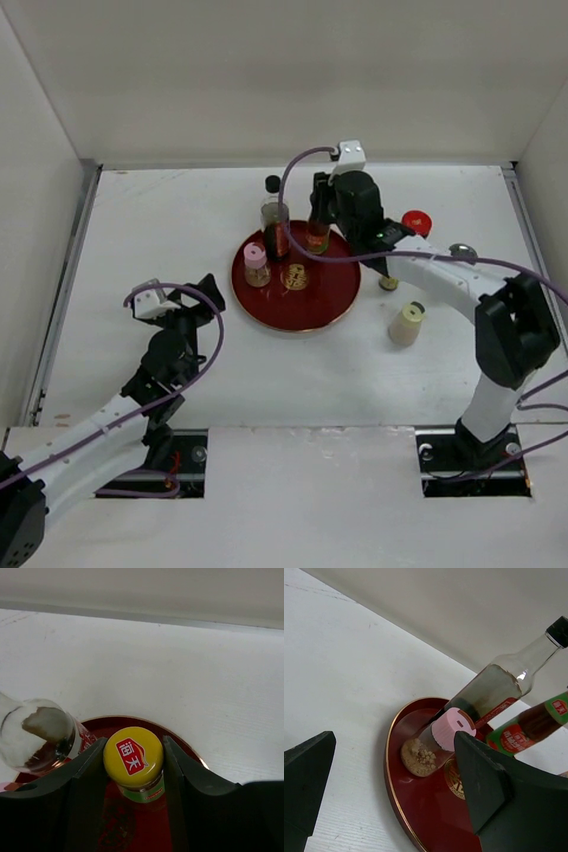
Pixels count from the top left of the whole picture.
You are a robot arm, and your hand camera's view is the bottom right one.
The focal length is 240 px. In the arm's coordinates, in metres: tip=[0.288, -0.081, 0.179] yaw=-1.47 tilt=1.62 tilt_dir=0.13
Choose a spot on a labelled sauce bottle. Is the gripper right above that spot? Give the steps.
Labelled sauce bottle: at (528, 726)
Going straight down, the gripper lands at: (317, 814)
Gap right in the image ≈ 0.226 m
Gap up in the image ≈ 0.115 m
Image right, in the arm's axes = (cos(yaw), sin(yaw)) = (cos(-1.47), sin(-1.47)) = (0.101, -0.995)
Image up, in the arm's axes = (-sin(yaw), cos(yaw)) = (0.995, 0.101)
Move = gap right × image right + gap up × image up = 0.226 × (0.101, -0.995) + 0.115 × (0.995, 0.101) = (0.137, -0.213) m
Target = tip + move = (0.288, -0.081) + (0.137, -0.213) = (0.425, -0.294) m
Distance to move = √(0.137² + (-0.213)²) = 0.253 m
Lined up (within 0.02 m)? 0.253 ≥ 0.02, so no
